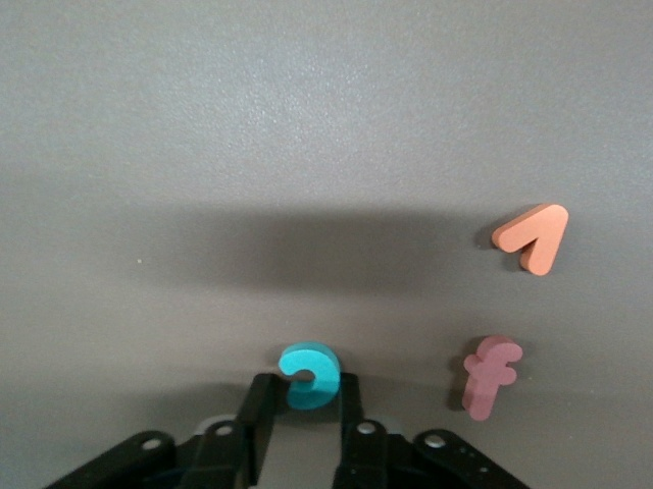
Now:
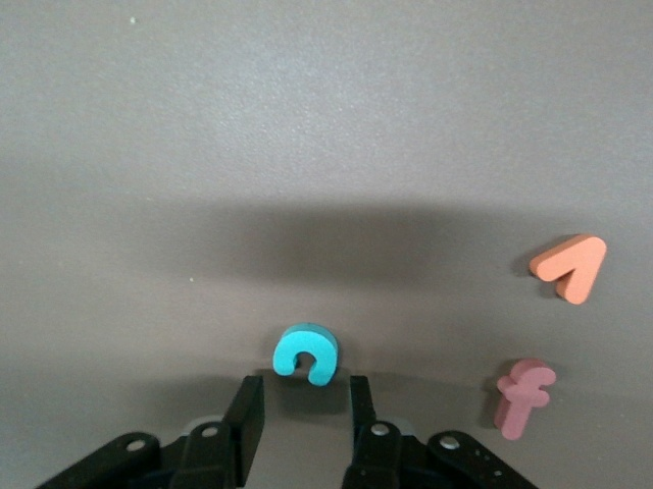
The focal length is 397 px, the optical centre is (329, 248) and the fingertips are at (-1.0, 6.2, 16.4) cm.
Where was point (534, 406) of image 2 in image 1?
[501, 385]
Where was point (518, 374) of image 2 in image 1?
[485, 351]
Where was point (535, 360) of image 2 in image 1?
[501, 336]
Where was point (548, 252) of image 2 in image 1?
[510, 222]
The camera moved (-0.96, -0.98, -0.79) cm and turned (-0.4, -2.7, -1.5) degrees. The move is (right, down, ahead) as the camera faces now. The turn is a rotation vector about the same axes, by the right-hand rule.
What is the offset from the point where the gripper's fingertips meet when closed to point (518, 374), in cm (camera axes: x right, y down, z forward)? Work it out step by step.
In image 1: (485, 351)
Lens distortion: small
Corrected for the turn = (485, 351) rotated by (0.4, 2.7, 1.5) degrees = (504, 354)
Disparity in y = 354 - 374 = -20 px
Pixels from centre = 354 - 248 = 106 px
Depth = (focal length × move down - pixels from centre × move ahead) / disparity = (397 × (-0.98) - 106 × (-0.79)) / (-20) = (-389.06 - (-83.74)) / (-20) = -305.32 / (-20) = 15.3 cm
Right of the camera = (x - centre x) × depth / focal length = (518 - 329) × 15.3 / 397 = 7.3 cm
Down from the camera = (y - centre y) × depth / focal length = (374 - 248) × 15.3 / 397 = 4.9 cm
Offset = (right, down, depth) - fingertips = (7.3, 4.9, 15.3) - (-1.0, 6.2, 16.4) = (8.3, -1.3, -1.1) cm
Between the fingers? no
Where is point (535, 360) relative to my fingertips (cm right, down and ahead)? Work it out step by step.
In image 1: (501, 336)
Lens distortion: small
Corrected for the turn = (501, 336) rotated by (0.4, 2.7, 1.5) degrees = (521, 340)
Disparity in y = 340 - 360 = -20 px
Pixels from centre = 340 - 248 = 92 px
Depth = (focal length × move down - pixels from centre × move ahead) / disparity = (397 × (-0.98) - 92 × (-0.79)) / (-20) = (-389.06 - (-72.68)) / (-20) = -316.38 / (-20) = 15.8 cm
Right of the camera = (x - centre x) × depth / focal length = (535 - 329) × 15.8 / 397 = 8.2 cm
Down from the camera = (y - centre y) × depth / focal length = (360 - 248) × 15.8 / 397 = 4.5 cm
Offset = (right, down, depth) - fingertips = (8.2, 4.5, 15.8) - (-1.0, 6.2, 16.4) = (9.2, -1.7, -0.6) cm
Between the fingers? no
